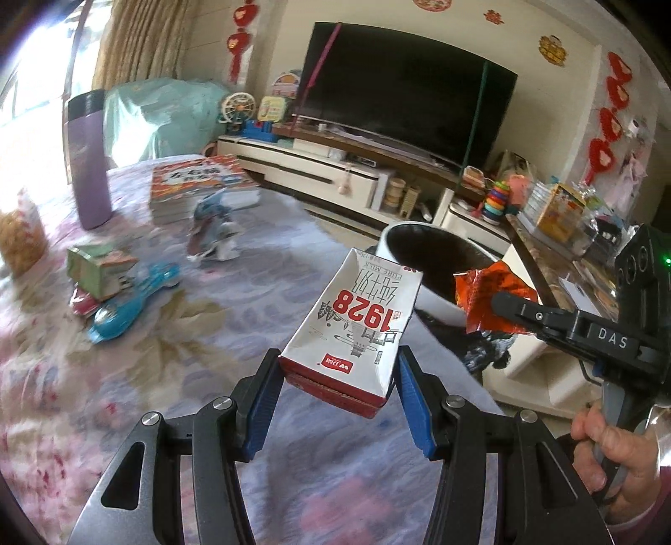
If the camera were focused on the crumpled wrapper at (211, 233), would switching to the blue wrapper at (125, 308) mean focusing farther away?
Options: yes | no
no
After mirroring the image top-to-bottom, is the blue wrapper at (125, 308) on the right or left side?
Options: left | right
left
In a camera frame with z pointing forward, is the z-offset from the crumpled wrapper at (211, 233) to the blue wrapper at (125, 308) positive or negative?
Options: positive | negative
negative
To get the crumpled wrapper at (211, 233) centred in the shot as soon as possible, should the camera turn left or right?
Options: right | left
left
